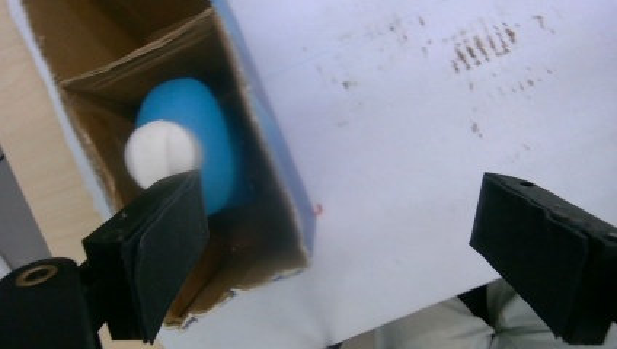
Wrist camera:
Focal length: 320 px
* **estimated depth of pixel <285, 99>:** 0.336m.
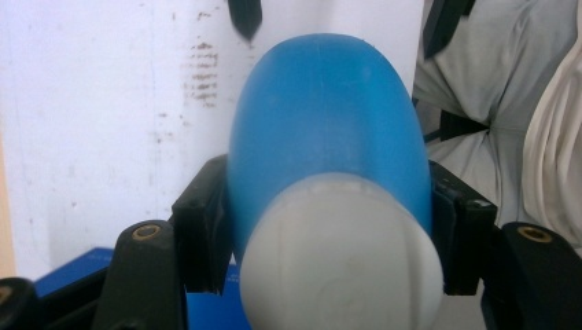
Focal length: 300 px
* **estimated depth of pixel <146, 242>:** 0.068m.
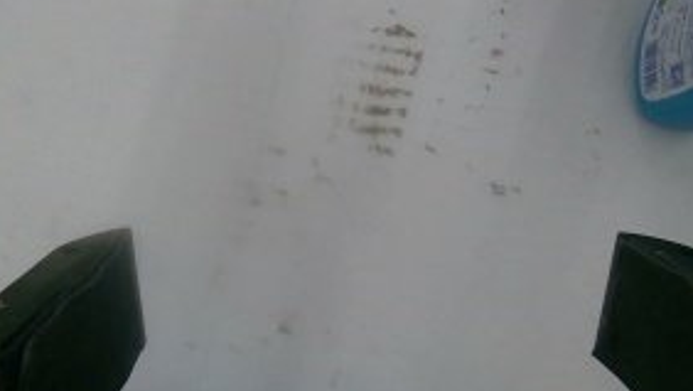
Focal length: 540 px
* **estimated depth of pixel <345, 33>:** 0.309m.
